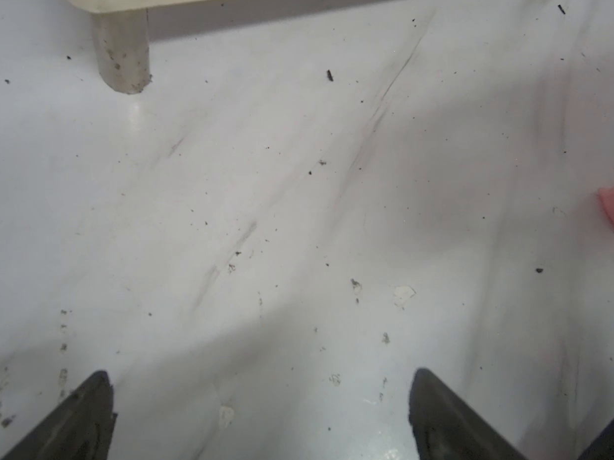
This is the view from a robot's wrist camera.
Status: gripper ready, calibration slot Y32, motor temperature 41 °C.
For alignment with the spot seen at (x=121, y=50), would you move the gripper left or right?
left
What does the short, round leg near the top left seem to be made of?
It seems to be made of plastic.
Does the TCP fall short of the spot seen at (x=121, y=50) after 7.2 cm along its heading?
yep
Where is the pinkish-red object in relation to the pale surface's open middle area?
To the right of it
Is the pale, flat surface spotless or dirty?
It is dirty, with dark specks and smudges.
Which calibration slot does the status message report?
The calibration slot is Y32.
